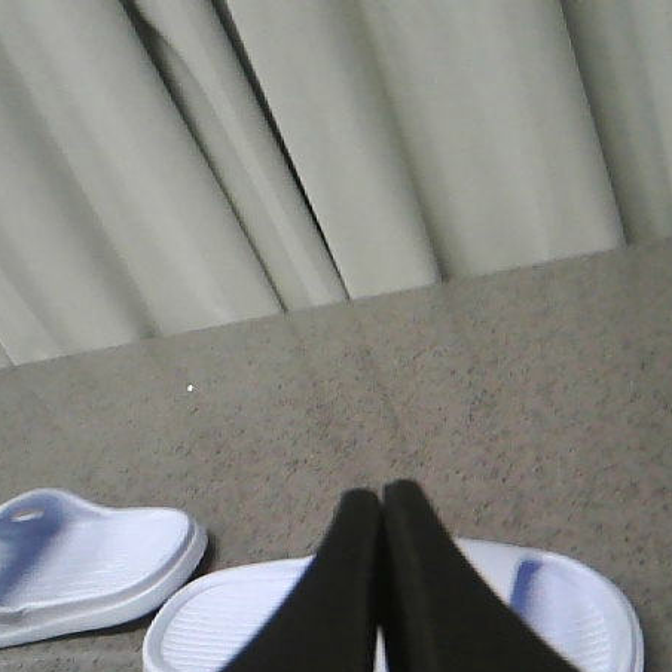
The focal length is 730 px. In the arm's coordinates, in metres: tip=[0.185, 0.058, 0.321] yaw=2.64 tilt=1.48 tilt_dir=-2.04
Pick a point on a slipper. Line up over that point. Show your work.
Slipper: at (55, 564)
Where the gripper would land: (387, 539)
Error right in the image ~ -0.276 m
Error up in the image ~ 0.266 m (measured in the arm's xy plane; from this camera angle, the point appears below the landing spot)
Image right, in the arm's axes = (cos(yaw), sin(yaw)) = (cos(2.64), sin(2.64)) = (-0.877, 0.481)
Image up, in the arm's axes = (-sin(yaw), cos(yaw)) = (-0.481, -0.877)
Move = error right * image right + error up * image up = -0.276 * (-0.877, 0.481) + 0.266 * (-0.481, -0.877) = (0.114, -0.366) m
Target = tip + move = (0.185, 0.058) + (0.114, -0.366) = (0.299, -0.308) m
Distance to move = sqrt(0.114**2 + (-0.366)**2) = 0.383 m
Lined up before moving (within 0.02 m)? 0.383 >= 0.02, so no
